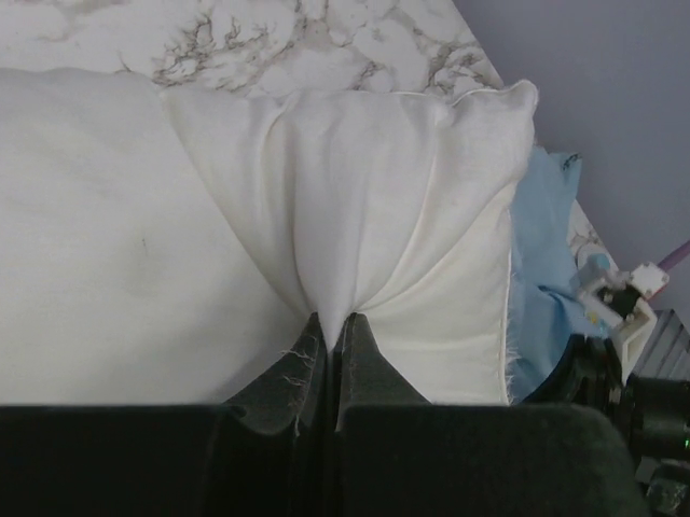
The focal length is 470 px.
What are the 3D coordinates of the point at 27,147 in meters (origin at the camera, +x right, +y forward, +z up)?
(-0.123, 0.185, 0.043)

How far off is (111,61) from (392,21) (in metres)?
0.314

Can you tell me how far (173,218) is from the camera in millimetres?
189

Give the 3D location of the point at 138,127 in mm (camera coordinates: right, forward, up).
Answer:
(-84, 193, 53)

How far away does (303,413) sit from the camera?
0.240 ft

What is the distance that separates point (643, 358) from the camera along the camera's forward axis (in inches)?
24.98

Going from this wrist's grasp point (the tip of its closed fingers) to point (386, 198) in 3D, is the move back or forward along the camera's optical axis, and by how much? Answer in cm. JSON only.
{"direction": "forward", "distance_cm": 2.4}

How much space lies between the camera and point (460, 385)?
0.651 ft

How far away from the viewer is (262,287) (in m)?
0.185

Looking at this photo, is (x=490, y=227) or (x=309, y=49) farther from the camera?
(x=309, y=49)

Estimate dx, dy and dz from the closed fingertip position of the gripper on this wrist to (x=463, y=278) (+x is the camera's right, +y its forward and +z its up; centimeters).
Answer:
(5.0, 4.3, 1.2)

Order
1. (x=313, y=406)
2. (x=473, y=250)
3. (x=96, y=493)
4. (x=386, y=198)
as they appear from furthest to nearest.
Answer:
(x=473, y=250), (x=386, y=198), (x=313, y=406), (x=96, y=493)

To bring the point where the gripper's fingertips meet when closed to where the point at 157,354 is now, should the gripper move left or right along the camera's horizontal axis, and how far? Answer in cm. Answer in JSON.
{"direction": "left", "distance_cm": 7.2}

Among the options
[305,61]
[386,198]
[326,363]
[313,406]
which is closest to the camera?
[313,406]

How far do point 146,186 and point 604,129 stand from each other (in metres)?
0.590

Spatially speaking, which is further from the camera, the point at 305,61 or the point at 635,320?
the point at 305,61

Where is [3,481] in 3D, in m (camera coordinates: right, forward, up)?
(-0.023, 0.031, -0.015)

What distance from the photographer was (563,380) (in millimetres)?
337

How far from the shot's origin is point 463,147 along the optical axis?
19.2 cm

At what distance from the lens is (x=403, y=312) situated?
0.580 feet

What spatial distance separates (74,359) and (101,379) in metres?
0.013

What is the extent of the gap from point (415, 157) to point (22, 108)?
15.7 cm

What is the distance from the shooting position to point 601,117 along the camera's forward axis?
1.905ft

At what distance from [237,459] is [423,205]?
0.153 metres

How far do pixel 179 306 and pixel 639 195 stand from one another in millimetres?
628

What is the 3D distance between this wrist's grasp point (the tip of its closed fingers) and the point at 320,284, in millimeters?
15

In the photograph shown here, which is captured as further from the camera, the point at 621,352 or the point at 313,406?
the point at 621,352
